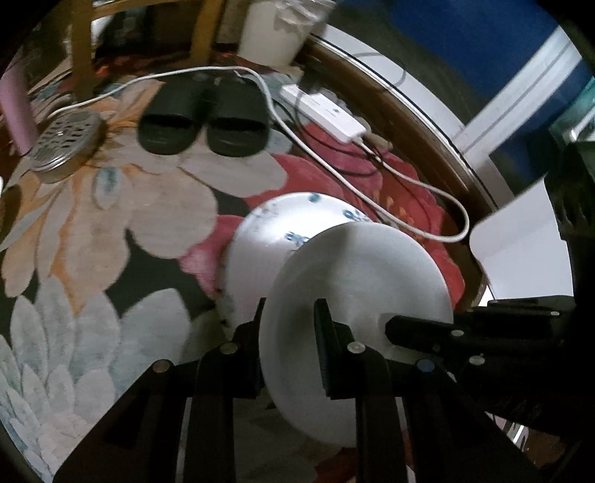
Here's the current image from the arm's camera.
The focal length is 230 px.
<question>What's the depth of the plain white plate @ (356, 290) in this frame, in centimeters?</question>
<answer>14.2 centimeters.</answer>
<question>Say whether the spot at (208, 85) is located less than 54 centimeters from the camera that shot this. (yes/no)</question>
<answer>Yes.</answer>
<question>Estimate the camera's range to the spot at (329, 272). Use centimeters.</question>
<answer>13.2 centimeters.</answer>
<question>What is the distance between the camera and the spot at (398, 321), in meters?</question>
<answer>0.118 meters.</answer>
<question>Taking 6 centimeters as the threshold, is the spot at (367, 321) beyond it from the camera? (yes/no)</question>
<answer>Yes.</answer>
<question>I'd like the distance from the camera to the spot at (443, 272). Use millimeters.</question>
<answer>350 millimeters.</answer>
